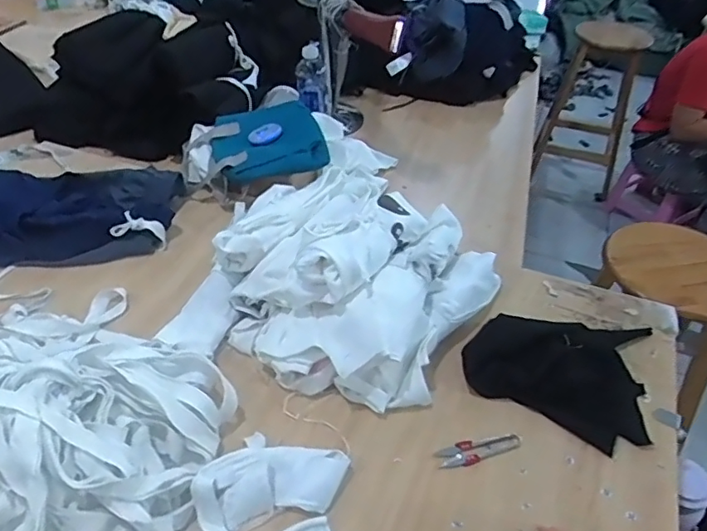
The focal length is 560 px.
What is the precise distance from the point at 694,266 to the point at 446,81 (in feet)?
2.190

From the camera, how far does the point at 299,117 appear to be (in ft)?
3.372

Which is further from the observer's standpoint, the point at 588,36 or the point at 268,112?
the point at 588,36

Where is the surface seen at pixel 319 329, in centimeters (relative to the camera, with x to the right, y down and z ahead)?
(-4.1, 7.7, 67.2)

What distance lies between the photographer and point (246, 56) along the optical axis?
4.243 feet

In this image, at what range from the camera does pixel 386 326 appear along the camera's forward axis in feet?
2.127

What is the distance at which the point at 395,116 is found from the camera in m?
1.299

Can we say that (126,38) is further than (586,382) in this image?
Yes

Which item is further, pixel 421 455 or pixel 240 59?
pixel 240 59

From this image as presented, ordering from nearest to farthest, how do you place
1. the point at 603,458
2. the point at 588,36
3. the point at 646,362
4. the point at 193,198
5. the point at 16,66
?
the point at 603,458 < the point at 646,362 < the point at 193,198 < the point at 16,66 < the point at 588,36

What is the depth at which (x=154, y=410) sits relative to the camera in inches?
23.94

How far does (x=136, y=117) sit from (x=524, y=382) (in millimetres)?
1001

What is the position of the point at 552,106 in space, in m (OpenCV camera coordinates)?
(0.881, -0.704, 2.486)

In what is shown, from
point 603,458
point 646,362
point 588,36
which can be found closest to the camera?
point 603,458

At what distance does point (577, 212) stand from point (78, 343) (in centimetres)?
185.9

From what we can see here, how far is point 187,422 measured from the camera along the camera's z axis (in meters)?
0.606

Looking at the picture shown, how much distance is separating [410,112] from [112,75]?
0.658 meters

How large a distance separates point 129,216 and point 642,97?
2.459 m

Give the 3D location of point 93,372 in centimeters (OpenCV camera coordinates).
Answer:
(-27.3, 11.3, 58.8)

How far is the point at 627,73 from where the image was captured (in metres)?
2.518

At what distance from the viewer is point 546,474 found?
2.023 ft

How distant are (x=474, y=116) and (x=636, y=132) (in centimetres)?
77.7

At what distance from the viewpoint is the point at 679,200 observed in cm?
177.3
